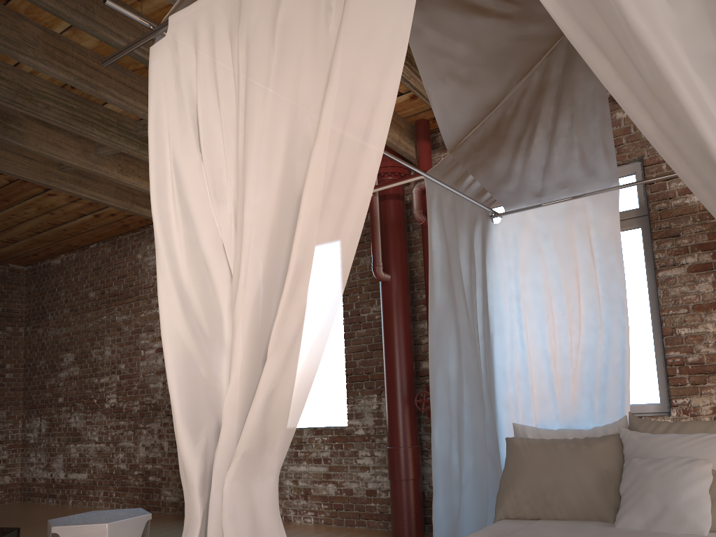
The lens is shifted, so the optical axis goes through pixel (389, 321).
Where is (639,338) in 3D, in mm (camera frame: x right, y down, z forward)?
(1758, 114, 4323)

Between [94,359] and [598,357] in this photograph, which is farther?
[94,359]

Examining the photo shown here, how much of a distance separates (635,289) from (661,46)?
3.73m

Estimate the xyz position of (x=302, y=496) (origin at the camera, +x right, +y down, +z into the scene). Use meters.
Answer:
(-0.80, 1.64, 5.79)

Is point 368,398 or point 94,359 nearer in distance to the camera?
point 368,398

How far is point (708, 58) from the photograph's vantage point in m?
0.94

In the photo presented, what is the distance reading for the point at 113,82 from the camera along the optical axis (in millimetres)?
4195

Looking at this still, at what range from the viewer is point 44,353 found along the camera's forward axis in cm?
860

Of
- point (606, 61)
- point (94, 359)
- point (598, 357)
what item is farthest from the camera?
point (94, 359)

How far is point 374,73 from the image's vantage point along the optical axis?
125 centimetres

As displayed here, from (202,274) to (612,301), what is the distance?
2.27 m

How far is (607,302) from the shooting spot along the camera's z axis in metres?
3.12

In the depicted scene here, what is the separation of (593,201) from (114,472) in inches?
259

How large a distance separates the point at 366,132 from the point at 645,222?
3.60 metres

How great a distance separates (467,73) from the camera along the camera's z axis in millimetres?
2590

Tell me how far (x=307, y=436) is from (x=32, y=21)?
384 centimetres

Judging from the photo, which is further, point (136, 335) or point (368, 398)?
point (136, 335)

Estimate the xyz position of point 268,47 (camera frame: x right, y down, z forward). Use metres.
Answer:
(-0.27, -0.61, 1.37)

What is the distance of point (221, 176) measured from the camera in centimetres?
152

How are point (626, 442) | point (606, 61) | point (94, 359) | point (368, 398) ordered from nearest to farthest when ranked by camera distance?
point (606, 61), point (626, 442), point (368, 398), point (94, 359)

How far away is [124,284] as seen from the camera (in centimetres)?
767

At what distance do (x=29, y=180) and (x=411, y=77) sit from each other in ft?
11.9

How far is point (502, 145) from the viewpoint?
2.94m
